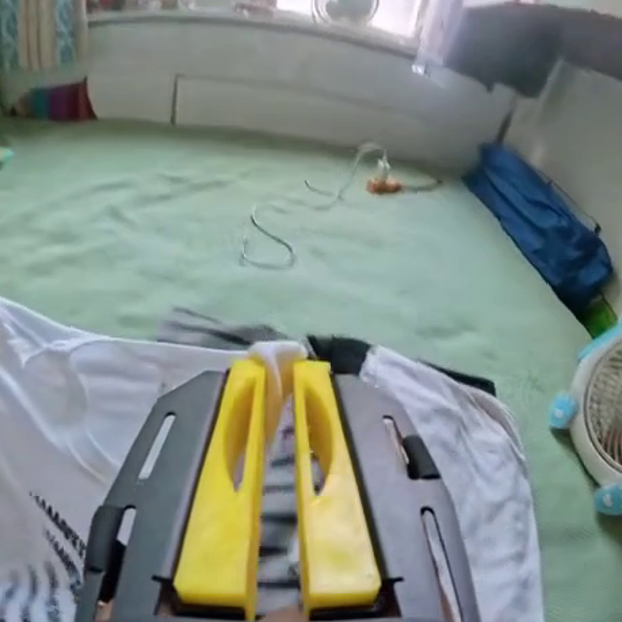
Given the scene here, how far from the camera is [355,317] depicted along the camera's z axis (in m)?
0.62

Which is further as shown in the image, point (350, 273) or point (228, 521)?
point (350, 273)

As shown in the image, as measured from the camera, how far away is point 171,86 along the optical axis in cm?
118.9

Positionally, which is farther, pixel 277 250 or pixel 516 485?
pixel 277 250

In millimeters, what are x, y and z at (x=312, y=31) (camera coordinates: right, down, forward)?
(16, -934, 1099)

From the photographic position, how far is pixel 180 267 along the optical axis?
644 millimetres

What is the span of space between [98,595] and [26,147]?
1441 mm

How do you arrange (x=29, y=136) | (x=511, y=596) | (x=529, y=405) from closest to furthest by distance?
(x=511, y=596) → (x=529, y=405) → (x=29, y=136)

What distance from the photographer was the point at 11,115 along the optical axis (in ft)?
3.79

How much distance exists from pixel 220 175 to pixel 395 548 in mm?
1041

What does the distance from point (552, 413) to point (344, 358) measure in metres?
0.36

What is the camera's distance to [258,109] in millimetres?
1258

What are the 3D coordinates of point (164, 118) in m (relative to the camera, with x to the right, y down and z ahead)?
(-0.521, -0.722, 1.257)

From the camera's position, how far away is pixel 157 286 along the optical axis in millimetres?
591

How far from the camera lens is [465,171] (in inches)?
54.10

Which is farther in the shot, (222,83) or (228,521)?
(222,83)

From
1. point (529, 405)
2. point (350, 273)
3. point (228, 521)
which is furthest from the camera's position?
point (350, 273)

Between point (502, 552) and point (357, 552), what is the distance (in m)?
0.40

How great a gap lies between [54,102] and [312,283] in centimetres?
132.9

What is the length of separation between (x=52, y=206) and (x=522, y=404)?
1.03 metres

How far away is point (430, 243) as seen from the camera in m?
0.88

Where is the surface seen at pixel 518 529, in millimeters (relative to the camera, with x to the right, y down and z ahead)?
(247, 242, 355)

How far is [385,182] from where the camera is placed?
3.423ft
